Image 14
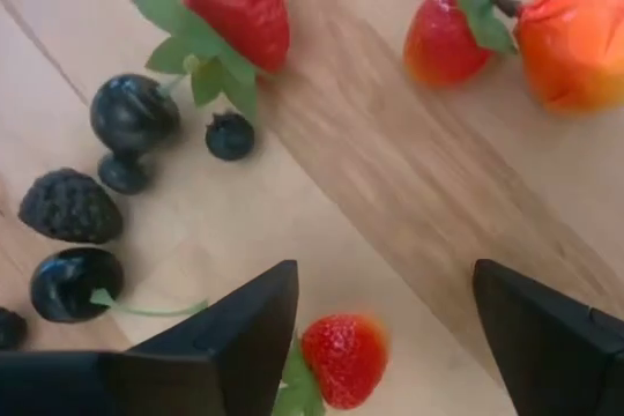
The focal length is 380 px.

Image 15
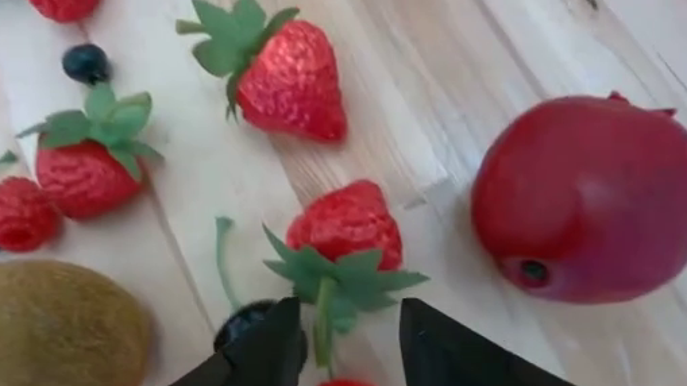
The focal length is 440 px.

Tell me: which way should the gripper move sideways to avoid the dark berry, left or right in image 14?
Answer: right
